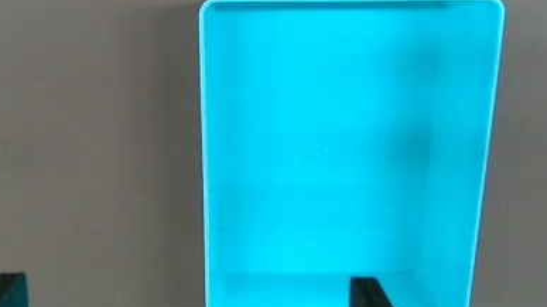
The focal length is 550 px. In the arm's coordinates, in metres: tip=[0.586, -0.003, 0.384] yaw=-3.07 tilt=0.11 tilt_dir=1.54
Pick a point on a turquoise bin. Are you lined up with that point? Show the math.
Turquoise bin: at (346, 105)
Where the gripper would land: (219, 62)
Gap right in the picture ≈ 0.127 m
Gap up in the picture ≈ -0.045 m
Picture right, in the arm's axes = (cos(yaw), sin(yaw)) = (cos(-3.07), sin(-3.07)) = (-0.997, -0.072)
Picture up, in the arm's axes = (-sin(yaw), cos(yaw)) = (0.072, -0.997)
Move = gap right · picture right + gap up · picture up = 0.127 · (-0.997, -0.072) + (-0.045) · (0.072, -0.997) = (-0.130, 0.036) m
New position = tip + move = (0.586, -0.003) + (-0.130, 0.036) = (0.456, 0.033) m
Length of the move = √((-0.130)² + 0.036²) = 0.135 m
Lined up (within 0.02 m)? 0.135 ≥ 0.02, so no
